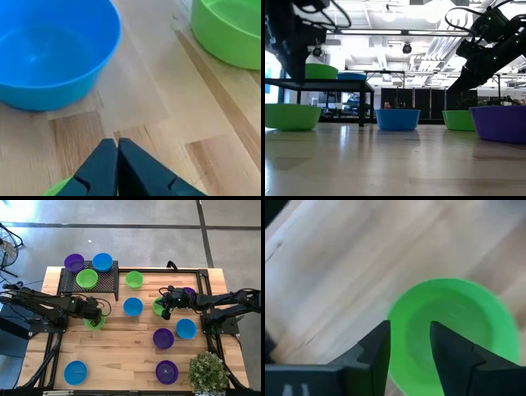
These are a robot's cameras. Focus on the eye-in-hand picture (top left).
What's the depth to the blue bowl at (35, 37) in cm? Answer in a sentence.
From where the picture was taken, the blue bowl at (35, 37) is about 26.0 centimetres away.
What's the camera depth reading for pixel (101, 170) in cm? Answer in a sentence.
The depth of pixel (101, 170) is 7.7 centimetres.
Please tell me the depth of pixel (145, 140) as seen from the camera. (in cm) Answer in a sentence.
In this image, the depth of pixel (145, 140) is roughly 22.4 centimetres.
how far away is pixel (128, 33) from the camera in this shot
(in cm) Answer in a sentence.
Pixel (128, 33) appears at a camera distance of 28.7 centimetres.
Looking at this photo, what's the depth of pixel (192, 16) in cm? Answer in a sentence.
As far as I can tell, pixel (192, 16) is 29.0 centimetres from the camera.
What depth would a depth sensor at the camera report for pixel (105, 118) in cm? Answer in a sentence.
Measured from the camera, pixel (105, 118) is 22.9 centimetres away.
